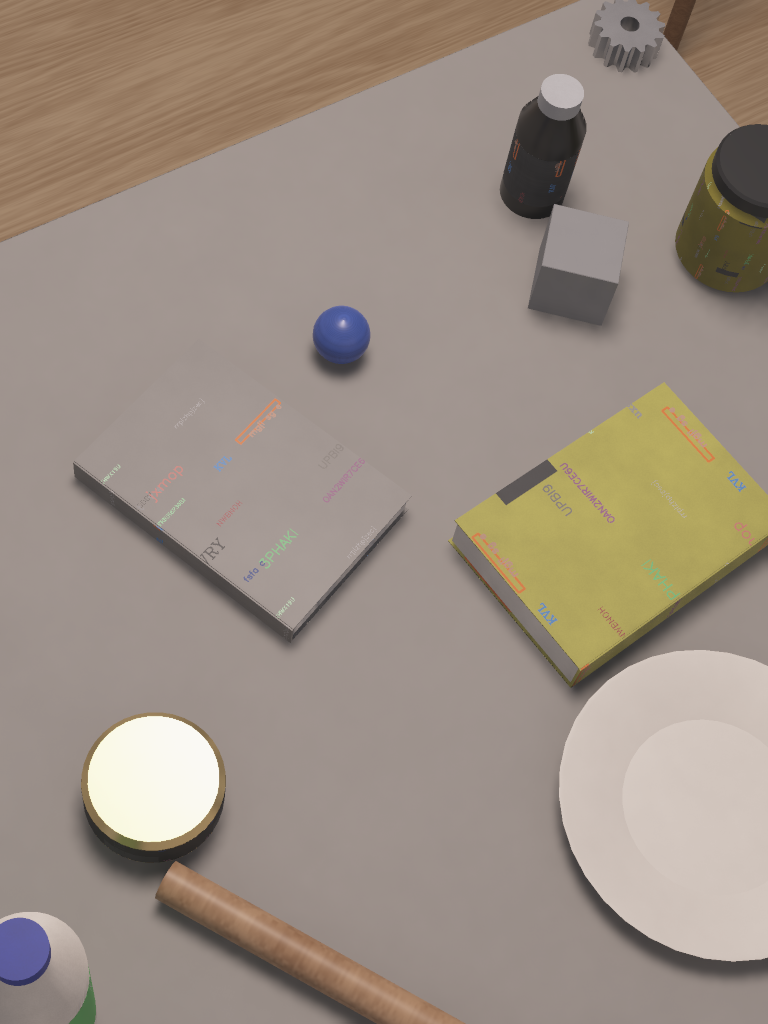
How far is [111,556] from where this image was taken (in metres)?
1.125

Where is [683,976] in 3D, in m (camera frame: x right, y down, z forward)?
(0.179, 0.278, 1.044)

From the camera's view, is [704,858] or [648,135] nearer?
[704,858]

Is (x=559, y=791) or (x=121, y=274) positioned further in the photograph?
(x=121, y=274)

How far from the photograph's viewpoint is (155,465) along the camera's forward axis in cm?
113.5

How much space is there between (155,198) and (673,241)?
0.381 metres

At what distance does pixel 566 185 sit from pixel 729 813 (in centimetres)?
46.7

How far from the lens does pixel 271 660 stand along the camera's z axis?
110.5cm

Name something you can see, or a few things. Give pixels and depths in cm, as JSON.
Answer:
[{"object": "gear", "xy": [626, 34], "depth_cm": 134.2}, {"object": "can", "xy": [153, 787], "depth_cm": 102.4}]

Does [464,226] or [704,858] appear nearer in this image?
[704,858]

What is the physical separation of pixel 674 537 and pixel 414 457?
0.183 metres

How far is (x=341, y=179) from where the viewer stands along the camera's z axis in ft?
4.200

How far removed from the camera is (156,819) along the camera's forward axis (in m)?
1.016

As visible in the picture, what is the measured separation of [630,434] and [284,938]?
1.342 feet

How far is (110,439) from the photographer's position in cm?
114.0

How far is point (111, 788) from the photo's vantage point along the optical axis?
1021 mm

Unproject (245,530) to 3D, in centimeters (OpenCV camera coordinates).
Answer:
(-8.9, 1.2, 112.1)

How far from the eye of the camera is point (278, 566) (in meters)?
1.112
